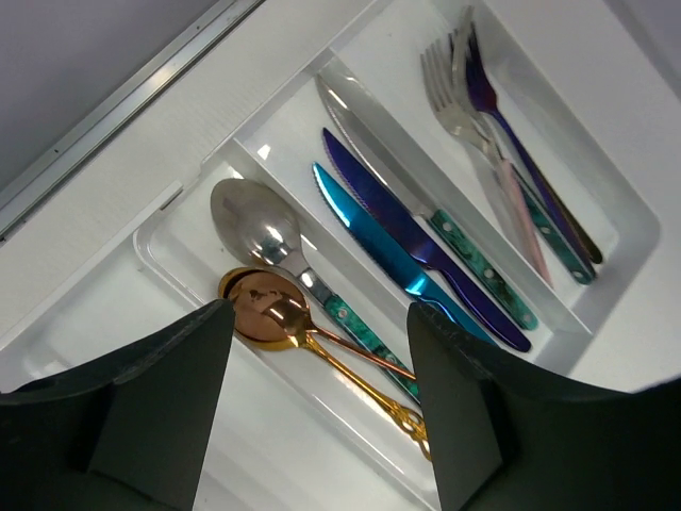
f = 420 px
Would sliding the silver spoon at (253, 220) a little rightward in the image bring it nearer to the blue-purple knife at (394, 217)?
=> yes
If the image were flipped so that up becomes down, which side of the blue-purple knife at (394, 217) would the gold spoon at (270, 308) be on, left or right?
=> left
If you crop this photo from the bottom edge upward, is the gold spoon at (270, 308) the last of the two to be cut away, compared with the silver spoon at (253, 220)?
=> no
